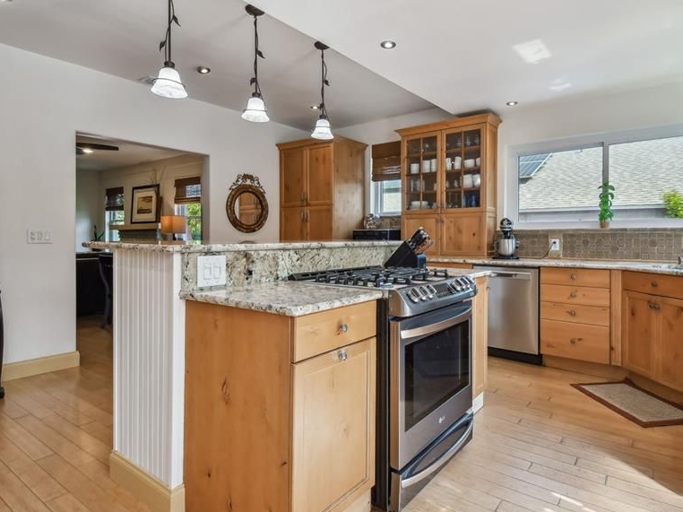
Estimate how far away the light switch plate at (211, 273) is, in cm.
160.2
